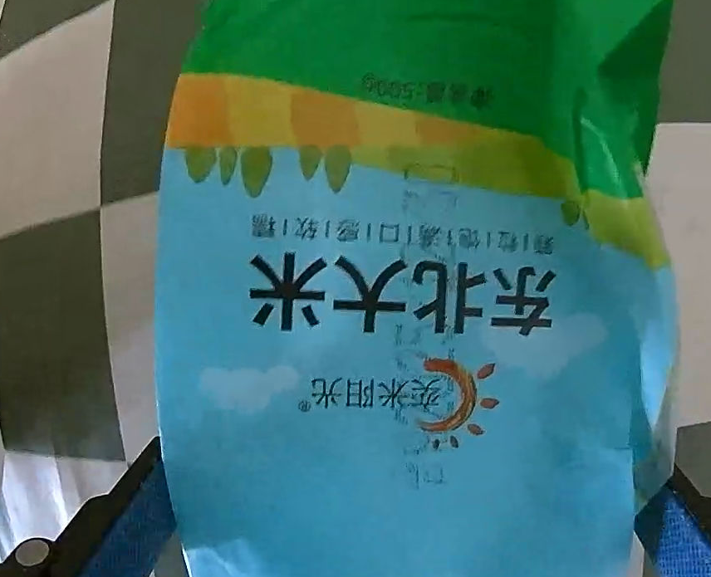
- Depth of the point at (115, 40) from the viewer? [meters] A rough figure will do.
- 0.15 m or so.
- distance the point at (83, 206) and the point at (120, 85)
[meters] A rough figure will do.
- That's roughly 0.04 m.
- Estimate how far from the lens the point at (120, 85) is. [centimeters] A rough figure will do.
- It's roughly 15 cm from the lens.
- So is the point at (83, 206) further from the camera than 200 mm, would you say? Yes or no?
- No.
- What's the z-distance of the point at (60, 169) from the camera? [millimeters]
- Somewhere near 158 mm.
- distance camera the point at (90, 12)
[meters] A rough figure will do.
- I'd say 0.16 m.
